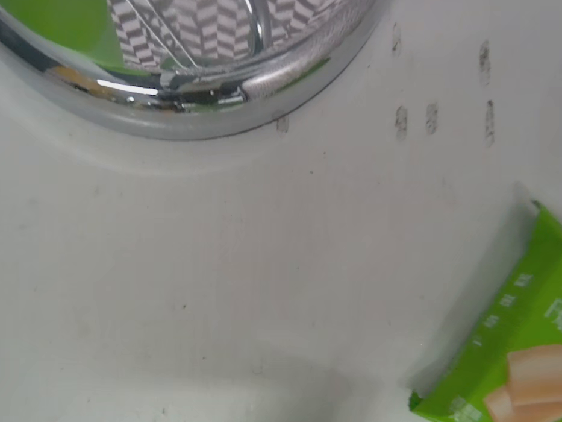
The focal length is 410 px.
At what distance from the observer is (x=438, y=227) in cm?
15.1

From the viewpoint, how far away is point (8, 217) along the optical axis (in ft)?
0.383

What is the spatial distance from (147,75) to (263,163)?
4.5 cm

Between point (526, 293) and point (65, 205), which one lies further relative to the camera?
point (526, 293)

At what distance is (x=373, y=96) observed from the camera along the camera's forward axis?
5.74 inches

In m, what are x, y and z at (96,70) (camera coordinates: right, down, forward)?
(-0.052, -0.036, 0.107)

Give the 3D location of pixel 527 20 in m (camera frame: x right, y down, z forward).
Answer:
(0.086, -0.063, 0.163)

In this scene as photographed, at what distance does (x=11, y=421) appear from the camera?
0.114 m

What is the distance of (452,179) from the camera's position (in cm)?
15.4

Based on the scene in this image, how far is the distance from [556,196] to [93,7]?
0.168 m

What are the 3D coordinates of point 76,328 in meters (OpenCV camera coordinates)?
(-0.066, 0.035, 0.120)

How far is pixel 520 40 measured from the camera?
162mm

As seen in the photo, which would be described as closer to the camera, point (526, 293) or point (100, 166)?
point (100, 166)

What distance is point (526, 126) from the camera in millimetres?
161

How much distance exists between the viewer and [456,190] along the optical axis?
0.505 ft

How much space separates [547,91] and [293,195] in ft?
0.329

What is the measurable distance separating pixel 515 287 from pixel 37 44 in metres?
0.165

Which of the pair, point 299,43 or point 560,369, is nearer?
point 299,43

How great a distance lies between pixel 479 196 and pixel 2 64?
0.165m

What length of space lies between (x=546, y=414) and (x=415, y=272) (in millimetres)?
56

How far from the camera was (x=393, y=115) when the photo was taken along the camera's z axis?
14.8 cm
